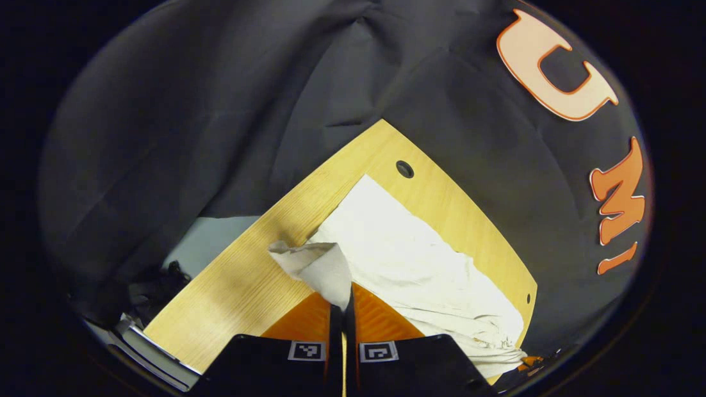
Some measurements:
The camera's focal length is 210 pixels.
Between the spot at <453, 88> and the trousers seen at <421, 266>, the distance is 492 mm.
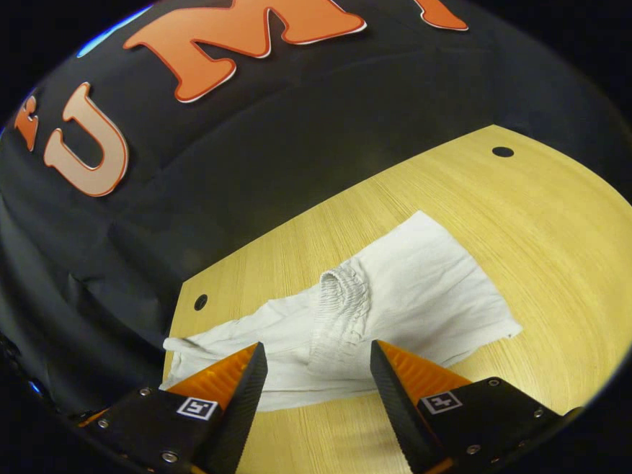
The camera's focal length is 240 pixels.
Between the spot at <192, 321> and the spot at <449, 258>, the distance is 607 mm.
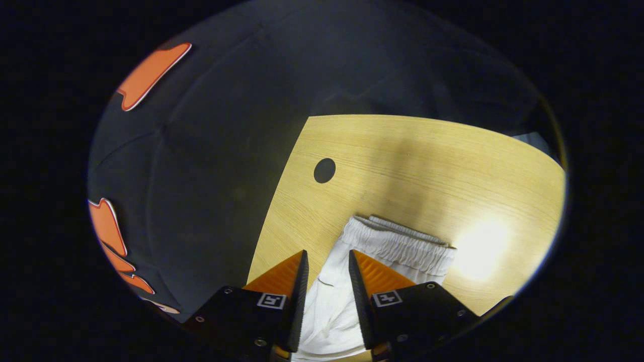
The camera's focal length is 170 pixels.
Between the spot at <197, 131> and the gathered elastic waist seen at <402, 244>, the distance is 368 mm.
